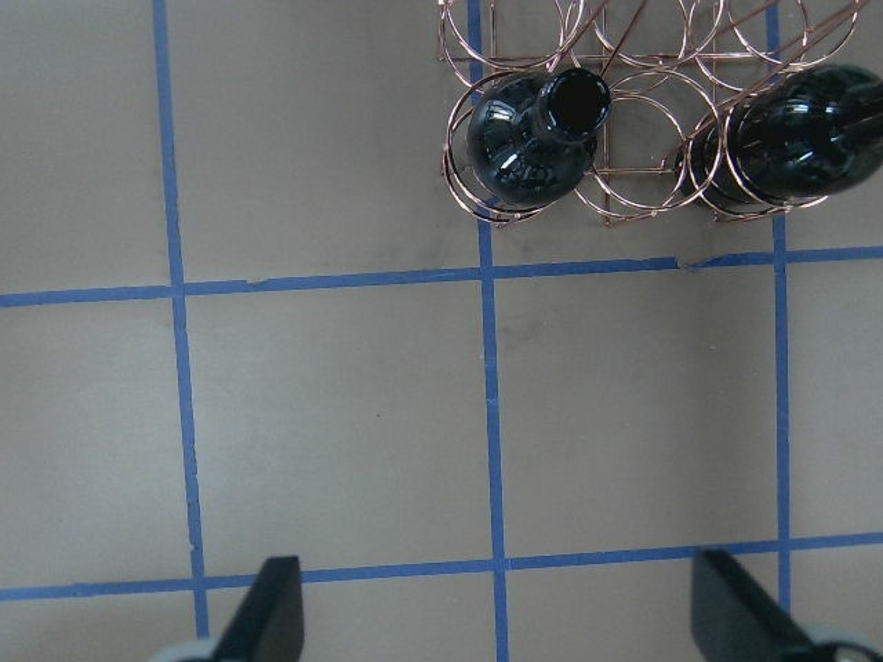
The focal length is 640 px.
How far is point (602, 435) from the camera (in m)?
0.525
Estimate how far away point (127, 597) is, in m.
0.524
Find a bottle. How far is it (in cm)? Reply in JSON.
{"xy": [529, 164], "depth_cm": 33.3}
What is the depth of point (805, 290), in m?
0.522
